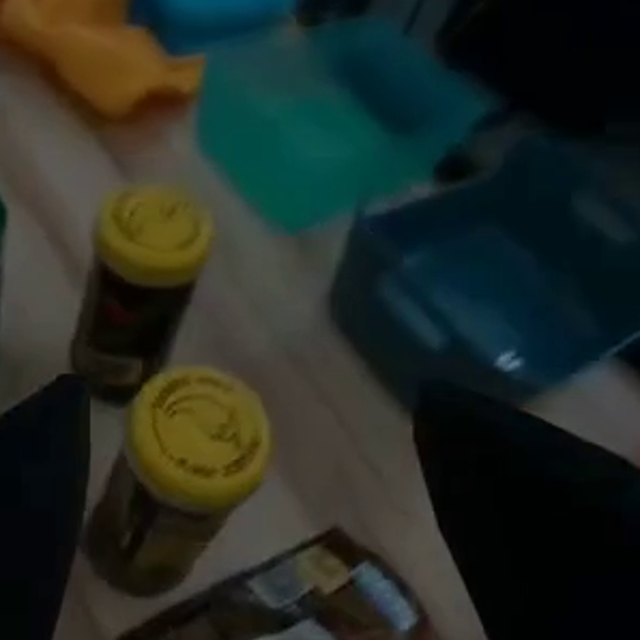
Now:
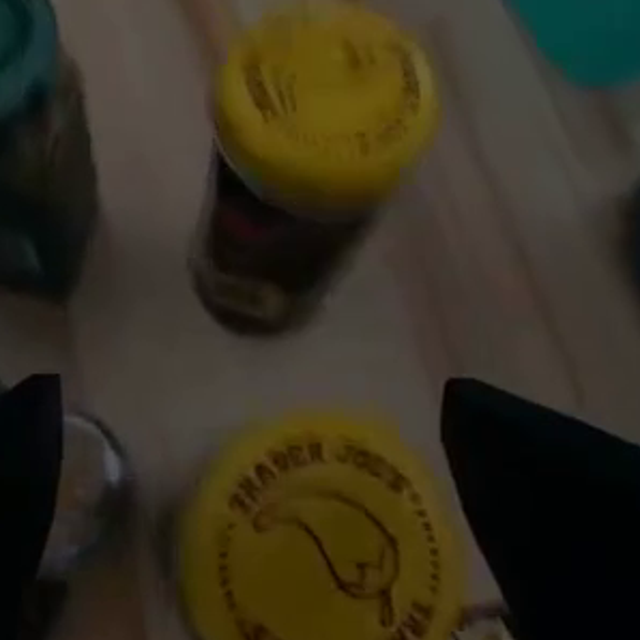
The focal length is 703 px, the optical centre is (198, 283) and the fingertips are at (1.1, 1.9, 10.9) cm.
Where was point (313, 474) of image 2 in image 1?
[188, 390]
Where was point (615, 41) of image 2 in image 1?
[298, 204]
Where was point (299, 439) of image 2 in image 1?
[178, 376]
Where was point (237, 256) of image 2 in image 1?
[115, 336]
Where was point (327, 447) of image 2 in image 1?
[191, 379]
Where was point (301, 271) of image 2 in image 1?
[155, 335]
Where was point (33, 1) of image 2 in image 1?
out of view
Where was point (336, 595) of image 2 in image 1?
[211, 441]
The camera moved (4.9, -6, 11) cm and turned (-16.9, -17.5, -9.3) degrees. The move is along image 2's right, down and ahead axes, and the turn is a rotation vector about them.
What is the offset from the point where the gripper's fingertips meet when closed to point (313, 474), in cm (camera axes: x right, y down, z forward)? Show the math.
Match in image 1: (188, 390)
Lens distortion: small
With the camera's turn undone = (188, 390) rotated by (16.9, 17.5, 9.3) degrees = (408, 196)
Shift in y = 196 - 474 = -278 px
Pixels from centre = 196 - 283 = -87 px
Depth = (focal length × move down - pixels from centre × move ahead) / shift = (703 × (-6) - (-87) × 11) / (-278) = (-4218 - (-957)) / (-278) = -3261 / (-278) = 11.7 cm
Right of the camera = (x - centre x) × depth / focal length = (313 - 198) × 11.7 / 703 = 1.9 cm
Down from the camera = (y - centre y) × depth / focal length = (474 - 283) × 11.7 / 703 = 3.2 cm
Offset = (right, down, depth) - fingertips = (1.9, 3.2, 11.7) - (1.1, 1.9, 10.9) = (0.8, 1.3, 0.8) cm
Is that point where the fingertips would close? maybe
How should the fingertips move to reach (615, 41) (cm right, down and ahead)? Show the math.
Match in image 1: (298, 204)
Lens distortion: too large to triangulate
Depth ≈ 28.5 cm
Right of the camera ≈ 17.1 cm
Down from the camera ≈ -9.9 cm
Offset = (right, down, depth) - fingertips = (17.1, -9.9, 28.5) - (1.1, 1.9, 10.9) = (16.0, -11.8, 17.6) cm
Is that point where the fingertips would close? no
